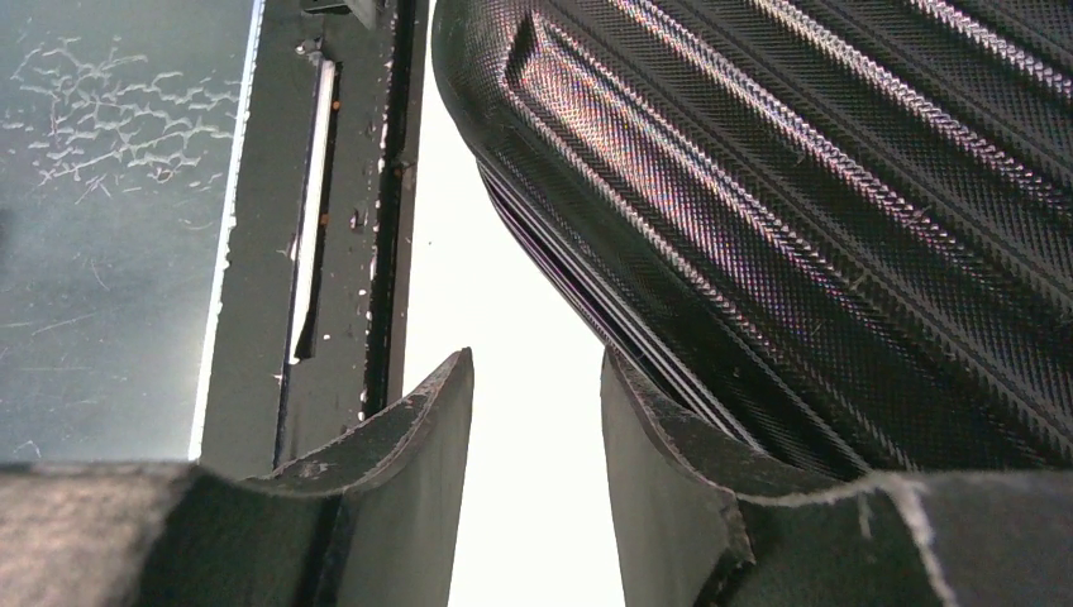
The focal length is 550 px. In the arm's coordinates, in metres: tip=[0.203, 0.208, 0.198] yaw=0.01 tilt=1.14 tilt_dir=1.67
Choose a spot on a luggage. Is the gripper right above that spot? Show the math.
Luggage: at (709, 201)
Spot straight below the gripper: (595, 405)
Offset right in the image ≈ 0.045 m
Offset up in the image ≈ 0.034 m
Image right, in the arm's axes = (cos(yaw), sin(yaw)) = (cos(0.01), sin(0.01)) = (1.000, 0.010)
Image up, in the arm's axes = (-sin(yaw), cos(yaw)) = (-0.010, 1.000)
Move = offset right × image right + offset up × image up = 0.045 × (1.000, 0.010) + 0.034 × (-0.010, 1.000) = (0.045, 0.034) m
Target = tip + move = (0.203, 0.208) + (0.045, 0.034) = (0.248, 0.242) m
Length of the move = √(0.045² + 0.034²) = 0.056 m
Lined up (within 0.02 m)? 0.056 ≥ 0.02, so no
